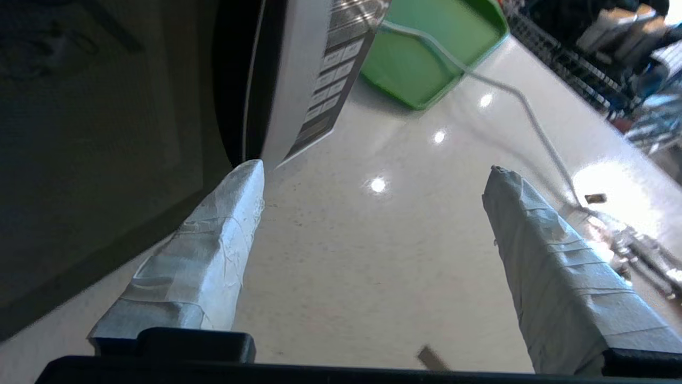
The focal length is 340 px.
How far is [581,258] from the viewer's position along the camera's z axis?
8.2 centimetres

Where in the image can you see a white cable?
[534, 122]

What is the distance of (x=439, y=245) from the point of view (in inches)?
14.52

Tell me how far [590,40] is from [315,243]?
3.041 ft

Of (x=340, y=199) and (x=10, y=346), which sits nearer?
(x=10, y=346)

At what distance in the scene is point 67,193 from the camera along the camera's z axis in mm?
162

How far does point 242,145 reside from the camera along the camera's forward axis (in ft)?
0.649

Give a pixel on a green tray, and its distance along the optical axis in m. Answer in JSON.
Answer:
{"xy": [426, 58], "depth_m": 0.494}

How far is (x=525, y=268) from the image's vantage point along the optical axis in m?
0.094

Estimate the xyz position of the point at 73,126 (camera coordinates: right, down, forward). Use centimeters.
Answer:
(-11.1, -2.7, 13.8)

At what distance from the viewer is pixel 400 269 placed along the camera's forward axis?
33.9 centimetres

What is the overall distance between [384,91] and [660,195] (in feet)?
1.663

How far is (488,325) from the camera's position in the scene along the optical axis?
351 millimetres

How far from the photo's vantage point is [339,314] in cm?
29.9

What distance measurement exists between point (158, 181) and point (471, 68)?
18.60 inches

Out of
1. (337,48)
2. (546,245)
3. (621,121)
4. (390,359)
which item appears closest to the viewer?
(546,245)

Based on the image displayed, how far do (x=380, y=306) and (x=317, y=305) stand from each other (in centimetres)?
5.9

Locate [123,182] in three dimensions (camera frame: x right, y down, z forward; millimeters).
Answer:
(-121, -7, 186)

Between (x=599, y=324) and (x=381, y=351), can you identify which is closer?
(x=599, y=324)
